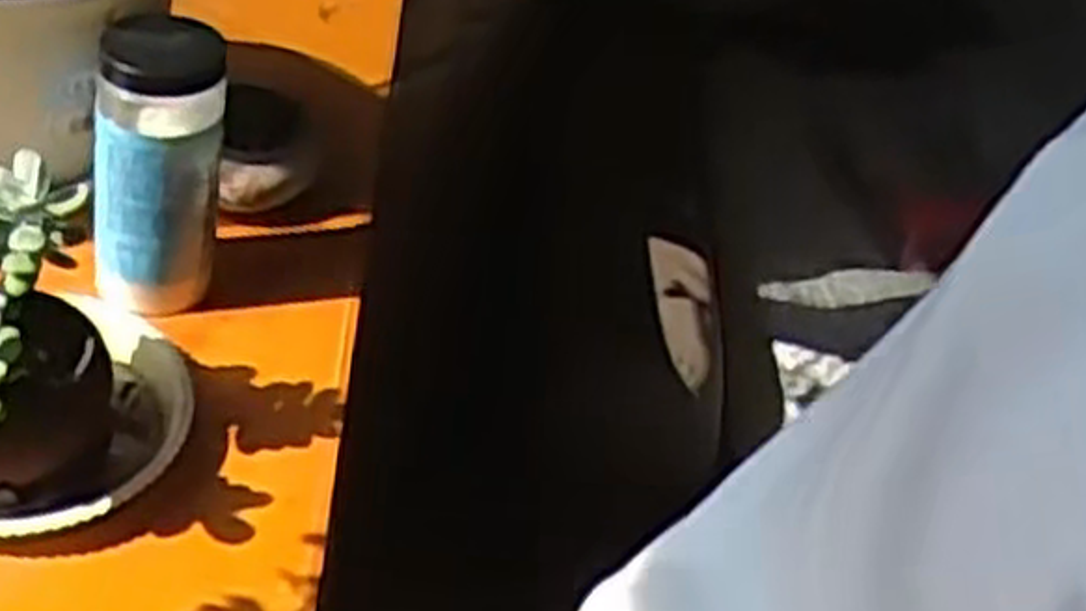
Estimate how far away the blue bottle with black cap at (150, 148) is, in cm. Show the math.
Opposite edges: (168, 15), (143, 316)
Real size ~ 15.6 cm
Size in the image = sqrt((168 - 143)**2 + (316 - 15)**2) = 302 px
Focal length ~ 1410 px
Depth = focal length * real size / size in the image = 1410 * 15.6 / 302 = 72.8 cm
